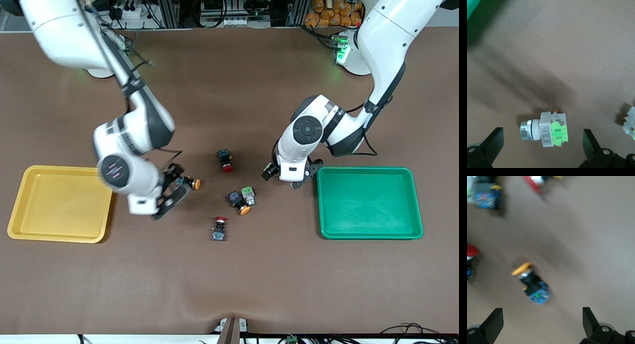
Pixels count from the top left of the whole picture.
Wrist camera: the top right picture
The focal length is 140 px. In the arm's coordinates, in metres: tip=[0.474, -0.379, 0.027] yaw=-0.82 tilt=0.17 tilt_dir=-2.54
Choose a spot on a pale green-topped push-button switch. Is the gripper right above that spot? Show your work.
Pale green-topped push-button switch: pixel (544, 131)
Going straight down, the gripper lands at: (544, 132)
Gap right in the picture ≈ 0.000 m
Gap up in the picture ≈ 0.001 m
Picture right, in the arm's axes = (cos(yaw), sin(yaw)) = (cos(-0.82), sin(-0.82)) = (0.682, -0.731)
Picture up, in the arm's axes = (-sin(yaw), cos(yaw)) = (0.731, 0.682)
Move = gap right × picture right + gap up × picture up = 0.000 × (0.682, -0.731) + 0.001 × (0.731, 0.682) = (0.001, 0.001) m
New position = tip + move = (0.474, -0.379) + (0.001, 0.001) = (0.475, -0.378) m
Length of the move = √(0.001² + 0.001²) = 0.001 m
Lined up (within 0.02 m)? 0.001 < 0.02, so yes
